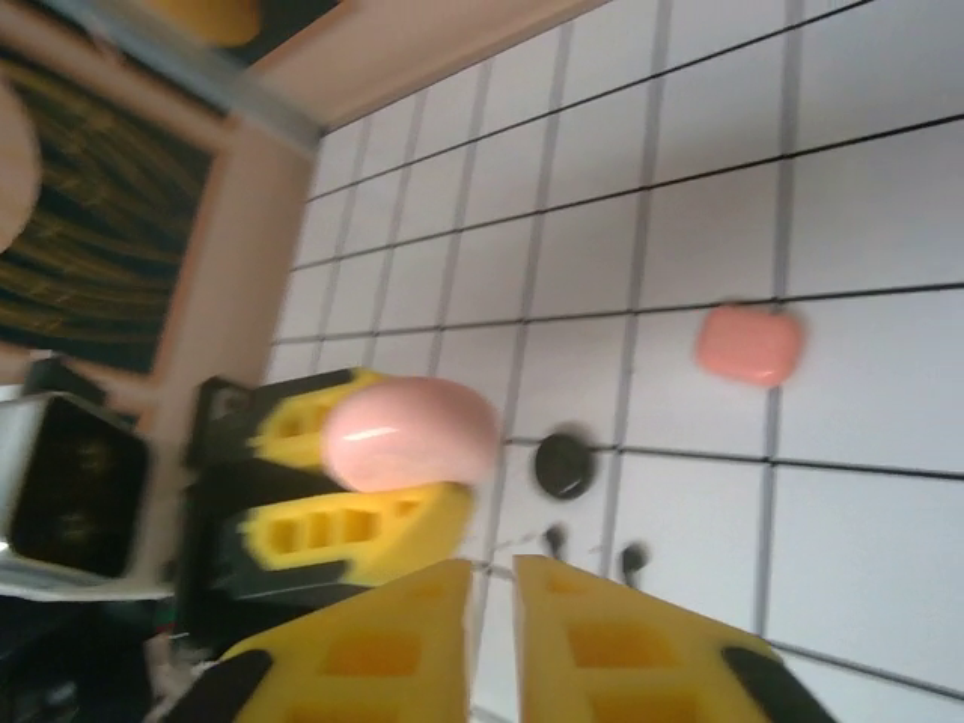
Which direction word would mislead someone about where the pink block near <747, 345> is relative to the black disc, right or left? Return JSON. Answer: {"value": "left"}
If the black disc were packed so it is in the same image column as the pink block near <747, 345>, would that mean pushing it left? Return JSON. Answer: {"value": "no"}
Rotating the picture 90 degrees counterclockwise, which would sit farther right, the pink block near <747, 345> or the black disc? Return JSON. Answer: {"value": "the black disc"}
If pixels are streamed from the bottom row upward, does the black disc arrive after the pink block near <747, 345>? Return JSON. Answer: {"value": "no"}
